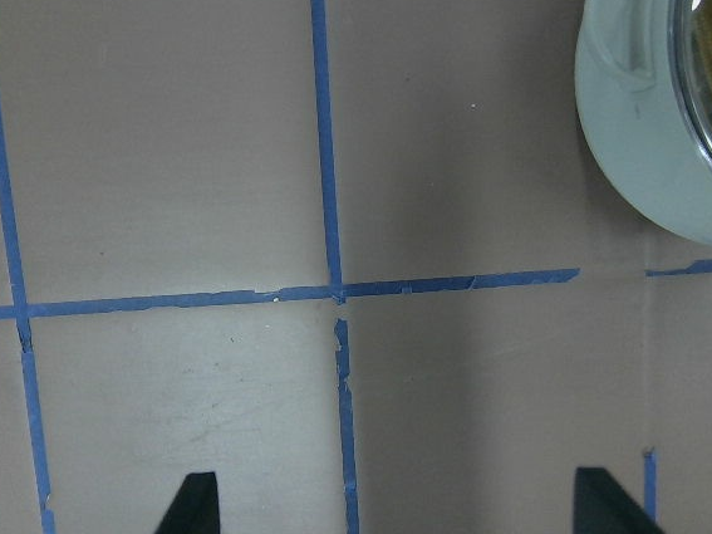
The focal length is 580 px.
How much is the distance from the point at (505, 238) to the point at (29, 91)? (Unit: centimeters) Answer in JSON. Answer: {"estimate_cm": 36.7}
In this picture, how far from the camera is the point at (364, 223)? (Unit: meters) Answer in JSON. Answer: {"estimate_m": 0.438}
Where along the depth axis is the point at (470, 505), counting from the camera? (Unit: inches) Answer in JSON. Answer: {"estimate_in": 18.4}
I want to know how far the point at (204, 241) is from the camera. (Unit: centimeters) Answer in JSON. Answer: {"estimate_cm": 43.6}
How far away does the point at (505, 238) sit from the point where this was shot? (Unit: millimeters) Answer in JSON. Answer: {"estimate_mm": 443}
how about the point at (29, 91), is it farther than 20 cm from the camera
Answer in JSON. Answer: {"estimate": true}
